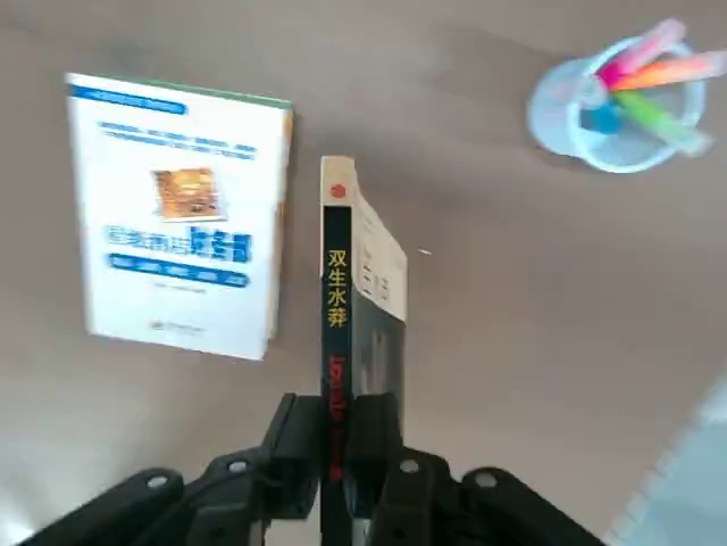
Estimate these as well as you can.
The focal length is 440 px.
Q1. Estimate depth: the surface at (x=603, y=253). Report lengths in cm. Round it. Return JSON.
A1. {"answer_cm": 45}

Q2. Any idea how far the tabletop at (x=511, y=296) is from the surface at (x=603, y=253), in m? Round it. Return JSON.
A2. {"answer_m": 0.10}

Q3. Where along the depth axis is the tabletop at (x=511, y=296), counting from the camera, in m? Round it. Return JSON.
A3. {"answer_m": 0.47}

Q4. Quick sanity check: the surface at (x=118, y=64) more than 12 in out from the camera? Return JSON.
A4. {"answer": true}

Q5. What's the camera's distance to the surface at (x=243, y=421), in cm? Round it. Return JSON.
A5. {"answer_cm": 53}

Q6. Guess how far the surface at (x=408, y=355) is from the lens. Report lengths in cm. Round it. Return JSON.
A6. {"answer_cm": 49}

